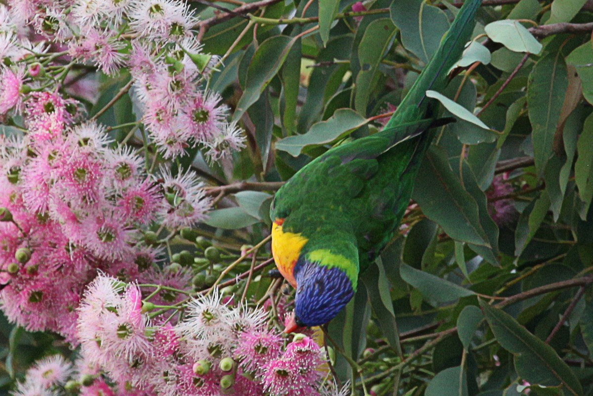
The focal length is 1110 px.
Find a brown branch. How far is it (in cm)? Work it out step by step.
Position in the image: (243, 187)
Edges: (204, 191), (283, 184)
Size in the image = √((283 - 204)² + (191 - 184)²) = 79 px
Real size ≈ 5.3 cm
Distance = focal length · real size / size in the image = 1110 · 5.3 / 79 = 74.5 cm
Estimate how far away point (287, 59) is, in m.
0.761
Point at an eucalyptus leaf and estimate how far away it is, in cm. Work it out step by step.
Position in the image: (513, 36)
Edges: (486, 24), (540, 48)
Size in the image = √((540 - 486)² + (48 - 24)²) = 59 px
Real size ≈ 3.4 cm
Distance = focal length · real size / size in the image = 1110 · 3.4 / 59 = 64.0 cm
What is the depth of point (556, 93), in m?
0.682
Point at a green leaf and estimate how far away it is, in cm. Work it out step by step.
Position in the image: (546, 104)
Edges: (539, 173), (552, 53)
Size in the image = √((552 - 539)² + (173 - 53)²) = 121 px
Real size ≈ 7.4 cm
Distance = focal length · real size / size in the image = 1110 · 7.4 / 121 = 67.9 cm
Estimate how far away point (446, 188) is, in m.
0.691
